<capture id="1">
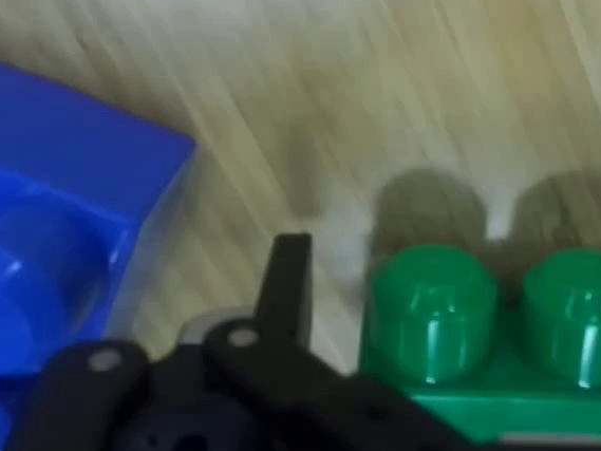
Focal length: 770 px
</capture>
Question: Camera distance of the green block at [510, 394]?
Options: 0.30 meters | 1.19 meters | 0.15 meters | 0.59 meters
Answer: 0.15 meters

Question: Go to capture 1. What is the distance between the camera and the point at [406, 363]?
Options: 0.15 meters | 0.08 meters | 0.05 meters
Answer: 0.15 meters

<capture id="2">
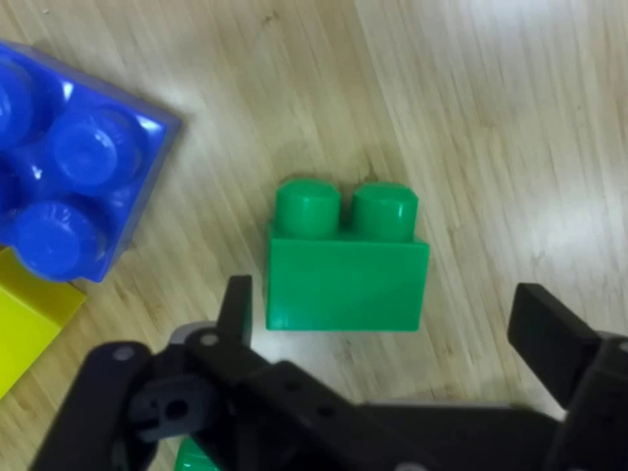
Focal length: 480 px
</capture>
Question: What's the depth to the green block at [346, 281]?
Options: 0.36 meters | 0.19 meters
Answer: 0.19 meters

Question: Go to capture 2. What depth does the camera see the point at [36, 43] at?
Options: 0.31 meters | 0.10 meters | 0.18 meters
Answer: 0.18 meters

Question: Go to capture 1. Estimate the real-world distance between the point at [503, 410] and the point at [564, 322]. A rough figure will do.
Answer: 0.02 meters.

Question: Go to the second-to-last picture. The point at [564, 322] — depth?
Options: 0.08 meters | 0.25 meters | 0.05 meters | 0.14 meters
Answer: 0.14 meters

